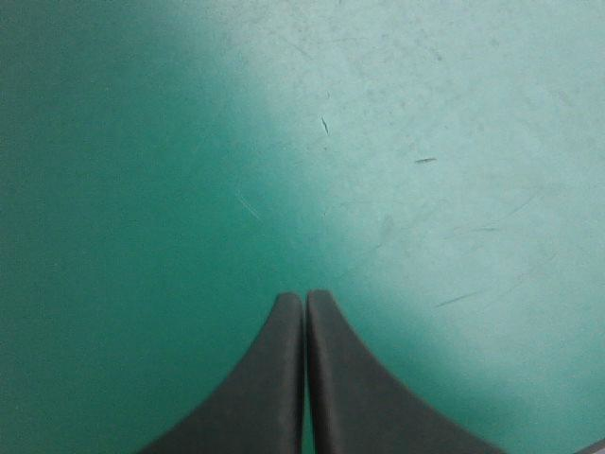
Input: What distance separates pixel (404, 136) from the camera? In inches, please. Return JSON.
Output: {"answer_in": 8.4}
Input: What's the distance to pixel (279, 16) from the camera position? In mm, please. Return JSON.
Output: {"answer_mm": 241}
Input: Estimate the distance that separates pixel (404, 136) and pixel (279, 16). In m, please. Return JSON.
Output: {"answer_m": 0.092}
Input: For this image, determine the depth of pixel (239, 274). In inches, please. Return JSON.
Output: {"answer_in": 8.4}
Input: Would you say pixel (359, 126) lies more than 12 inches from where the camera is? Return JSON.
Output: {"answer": false}
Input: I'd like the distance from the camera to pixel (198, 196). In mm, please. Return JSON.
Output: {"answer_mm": 228}
